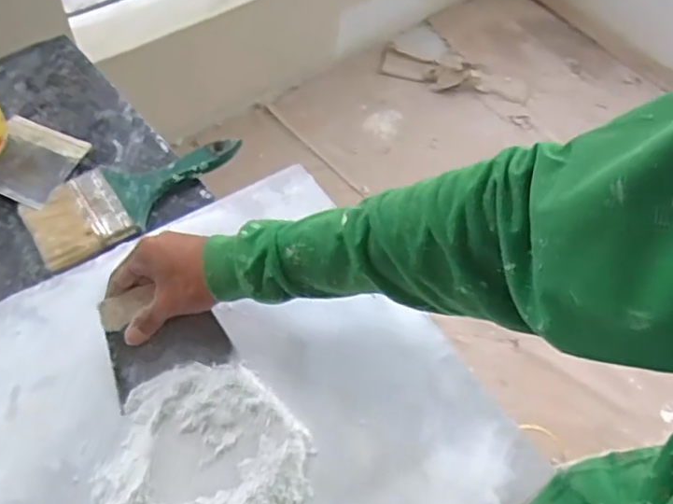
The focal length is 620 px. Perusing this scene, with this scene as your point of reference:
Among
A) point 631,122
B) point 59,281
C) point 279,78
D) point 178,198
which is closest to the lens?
point 631,122

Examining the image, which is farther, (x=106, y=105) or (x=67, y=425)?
(x=106, y=105)

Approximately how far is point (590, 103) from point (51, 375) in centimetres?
181.5

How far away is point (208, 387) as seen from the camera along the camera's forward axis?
1.739 ft

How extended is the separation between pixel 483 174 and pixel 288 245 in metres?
0.153

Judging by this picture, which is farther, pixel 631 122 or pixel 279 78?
pixel 279 78

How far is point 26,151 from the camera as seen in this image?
68.9 cm

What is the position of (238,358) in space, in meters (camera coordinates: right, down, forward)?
(-0.089, 0.097, 0.567)

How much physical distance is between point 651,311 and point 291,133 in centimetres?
157.3

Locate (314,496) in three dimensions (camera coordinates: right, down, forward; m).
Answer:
(-0.018, 0.198, 0.510)

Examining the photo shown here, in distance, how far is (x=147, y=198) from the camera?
662 millimetres

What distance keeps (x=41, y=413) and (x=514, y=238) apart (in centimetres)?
42.1

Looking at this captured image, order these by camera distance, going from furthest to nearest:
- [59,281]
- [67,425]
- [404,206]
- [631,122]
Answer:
1. [59,281]
2. [67,425]
3. [404,206]
4. [631,122]

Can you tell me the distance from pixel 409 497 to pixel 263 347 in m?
0.182

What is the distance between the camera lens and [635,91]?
77.81 inches

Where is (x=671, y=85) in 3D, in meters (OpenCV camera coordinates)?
(1.071, -0.532, 1.961)

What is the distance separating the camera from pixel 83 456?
51.9 centimetres

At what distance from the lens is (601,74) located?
2007 millimetres

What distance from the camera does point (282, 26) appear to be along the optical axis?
5.862 feet

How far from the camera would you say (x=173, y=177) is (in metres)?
0.671

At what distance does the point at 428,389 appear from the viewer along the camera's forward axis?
565mm

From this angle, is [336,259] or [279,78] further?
[279,78]

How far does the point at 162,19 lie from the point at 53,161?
3.707 feet
